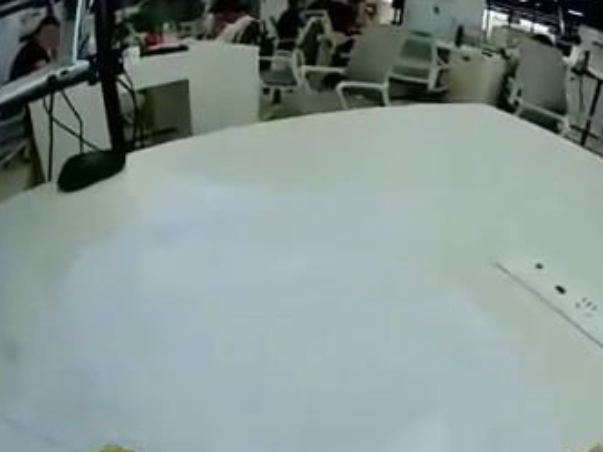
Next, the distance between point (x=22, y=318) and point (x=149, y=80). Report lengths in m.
approx. 1.745 meters
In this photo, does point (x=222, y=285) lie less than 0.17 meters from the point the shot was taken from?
no
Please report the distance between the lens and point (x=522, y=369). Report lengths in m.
approx. 0.205 meters
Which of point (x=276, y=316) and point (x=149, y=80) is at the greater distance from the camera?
point (x=149, y=80)
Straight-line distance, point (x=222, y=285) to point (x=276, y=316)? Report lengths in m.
approx. 0.053 meters
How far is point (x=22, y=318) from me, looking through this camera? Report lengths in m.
approx. 0.247 meters
